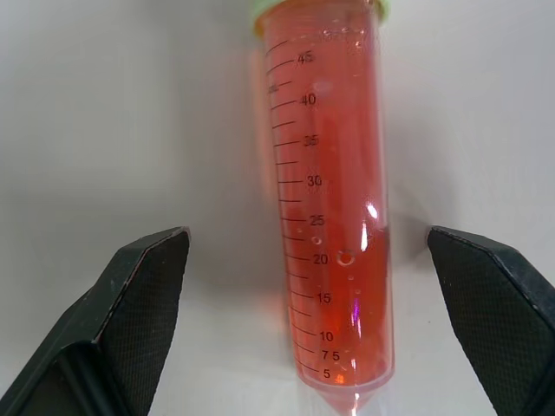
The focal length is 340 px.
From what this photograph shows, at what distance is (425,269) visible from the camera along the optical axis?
10.4 cm

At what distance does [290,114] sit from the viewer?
0.278 feet

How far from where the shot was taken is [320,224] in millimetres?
86

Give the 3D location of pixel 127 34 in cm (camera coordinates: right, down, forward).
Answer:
(-4.5, -5.2, 10.1)

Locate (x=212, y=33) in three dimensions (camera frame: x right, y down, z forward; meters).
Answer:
(-0.019, -0.051, 0.100)

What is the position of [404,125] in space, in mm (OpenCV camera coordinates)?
(38, -25, 101)

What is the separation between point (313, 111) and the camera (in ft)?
0.267

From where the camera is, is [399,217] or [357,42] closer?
[357,42]

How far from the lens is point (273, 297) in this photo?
0.108 metres

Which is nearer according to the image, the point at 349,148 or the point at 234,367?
the point at 349,148

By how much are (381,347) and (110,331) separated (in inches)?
2.72

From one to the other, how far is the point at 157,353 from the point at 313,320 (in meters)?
0.040

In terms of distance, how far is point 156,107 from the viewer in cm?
10.3

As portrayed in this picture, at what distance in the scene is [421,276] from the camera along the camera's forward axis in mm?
104

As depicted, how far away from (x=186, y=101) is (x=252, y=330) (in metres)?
0.074

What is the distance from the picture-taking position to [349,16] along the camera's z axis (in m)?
0.078

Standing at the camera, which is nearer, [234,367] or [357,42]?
[357,42]

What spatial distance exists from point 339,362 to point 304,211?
42mm

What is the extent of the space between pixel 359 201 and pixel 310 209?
0.012 meters

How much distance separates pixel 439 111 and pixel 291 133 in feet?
0.157

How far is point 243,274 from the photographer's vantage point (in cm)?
10.6
